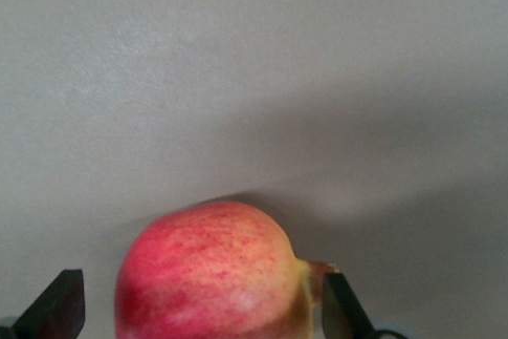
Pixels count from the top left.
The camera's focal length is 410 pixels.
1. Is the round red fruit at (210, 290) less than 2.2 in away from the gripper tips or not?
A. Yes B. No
A
